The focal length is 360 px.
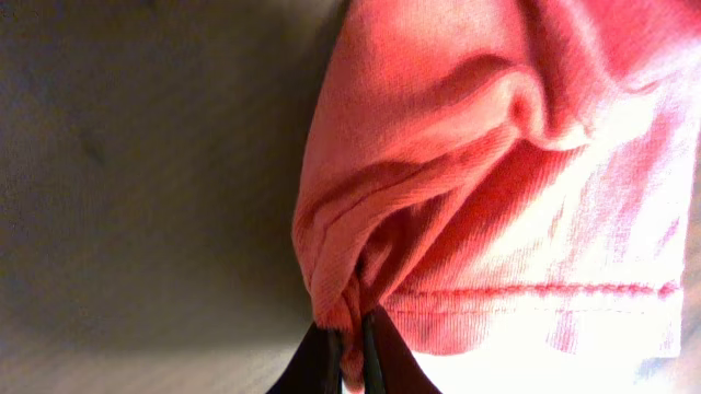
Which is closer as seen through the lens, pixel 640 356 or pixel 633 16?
pixel 633 16

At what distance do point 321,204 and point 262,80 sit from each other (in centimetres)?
3.2

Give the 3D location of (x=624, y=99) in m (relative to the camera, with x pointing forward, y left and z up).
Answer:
(0.087, -0.067, 0.024)

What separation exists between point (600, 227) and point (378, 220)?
2.53 inches

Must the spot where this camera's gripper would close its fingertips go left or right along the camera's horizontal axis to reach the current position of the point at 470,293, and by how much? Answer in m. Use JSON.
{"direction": "right", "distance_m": 0.034}

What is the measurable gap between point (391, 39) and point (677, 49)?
0.069 m

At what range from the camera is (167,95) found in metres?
0.082

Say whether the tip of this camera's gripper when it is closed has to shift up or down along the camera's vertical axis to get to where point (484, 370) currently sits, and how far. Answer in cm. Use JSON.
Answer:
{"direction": "down", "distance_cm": 1.9}

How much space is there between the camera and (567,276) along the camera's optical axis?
103 mm

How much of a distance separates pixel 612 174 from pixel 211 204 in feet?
0.350

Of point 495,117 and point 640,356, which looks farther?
point 640,356

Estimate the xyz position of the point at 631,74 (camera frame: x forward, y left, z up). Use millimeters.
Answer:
(86, -68, 30)

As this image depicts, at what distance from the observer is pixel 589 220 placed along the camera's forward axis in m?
0.099

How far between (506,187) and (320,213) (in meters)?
0.049

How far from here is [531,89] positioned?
0.278 ft

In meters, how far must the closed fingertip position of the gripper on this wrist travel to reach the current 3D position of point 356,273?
0.013

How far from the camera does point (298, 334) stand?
0.328 ft

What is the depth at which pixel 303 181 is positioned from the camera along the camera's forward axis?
0.086 metres

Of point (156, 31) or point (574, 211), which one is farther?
point (574, 211)

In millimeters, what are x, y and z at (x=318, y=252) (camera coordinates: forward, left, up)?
(89, 9, -14)

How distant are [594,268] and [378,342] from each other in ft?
0.239

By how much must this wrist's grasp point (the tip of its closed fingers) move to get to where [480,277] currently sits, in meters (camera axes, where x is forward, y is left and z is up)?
(0.005, -0.037, 0.011)

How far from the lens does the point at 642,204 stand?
0.098 metres

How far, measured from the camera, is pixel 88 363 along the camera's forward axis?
9.6 cm

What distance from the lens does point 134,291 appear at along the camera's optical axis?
3.64 inches
